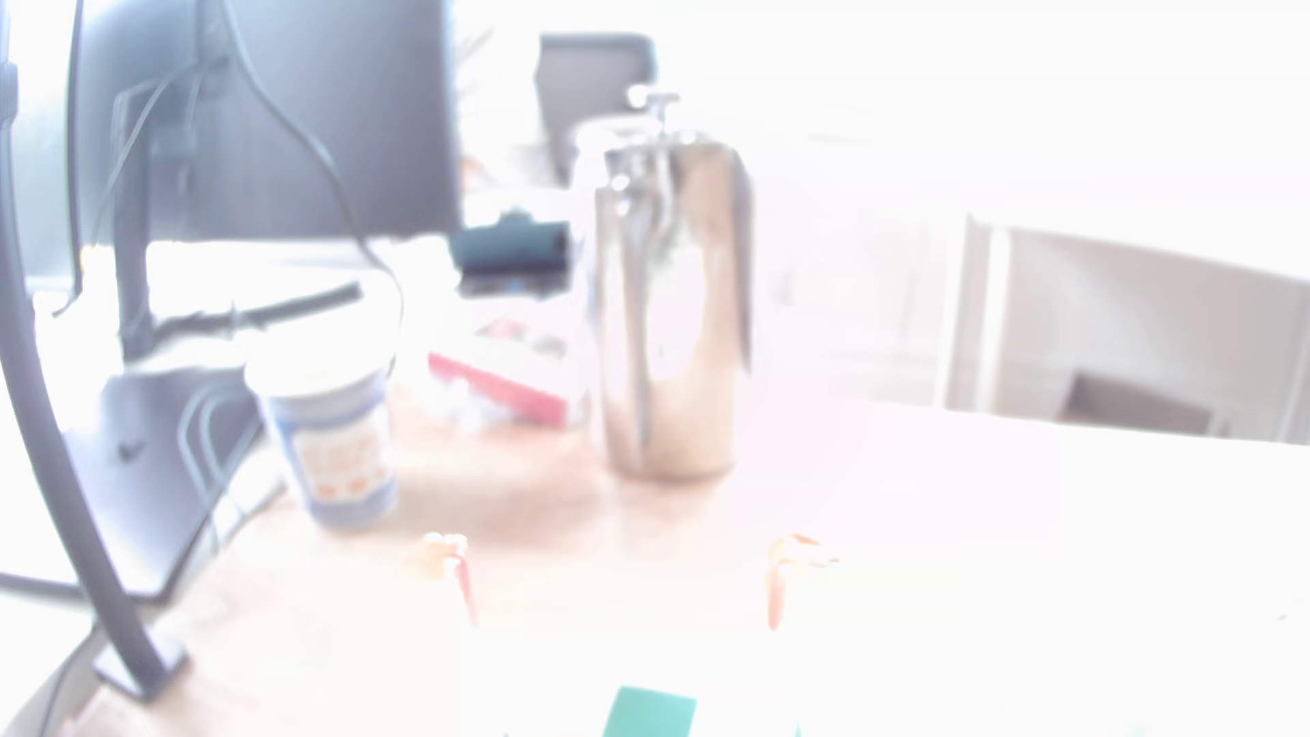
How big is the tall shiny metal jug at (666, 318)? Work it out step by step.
Actual size ≈ 21.9 cm
Edge pixels: (666, 93), (666, 479)
Size in the image = 479 − 93 = 386 px
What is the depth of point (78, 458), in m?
0.46
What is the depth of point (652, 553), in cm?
42.5
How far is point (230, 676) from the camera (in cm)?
31.5
